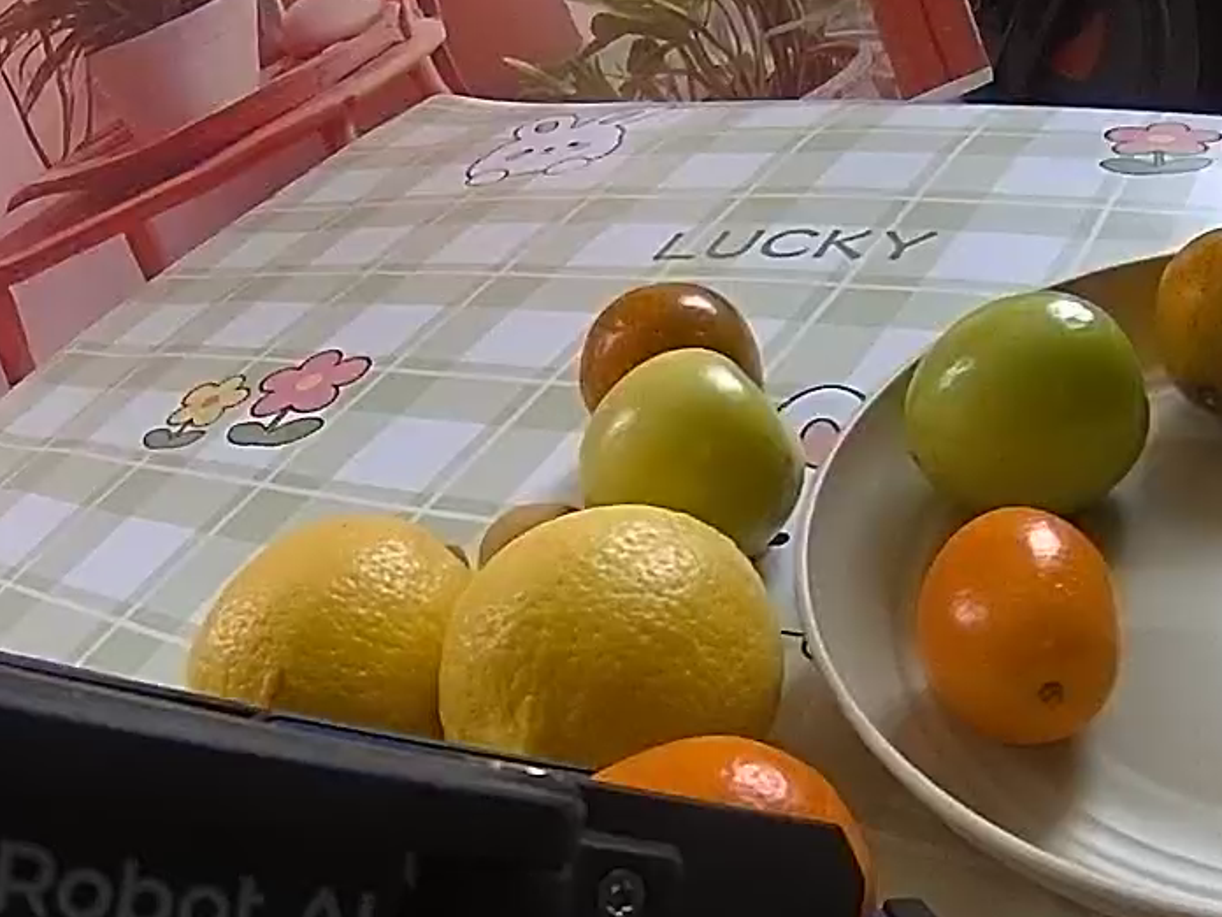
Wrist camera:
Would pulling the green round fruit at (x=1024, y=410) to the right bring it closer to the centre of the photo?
no
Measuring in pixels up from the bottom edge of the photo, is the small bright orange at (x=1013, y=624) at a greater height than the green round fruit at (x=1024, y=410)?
no
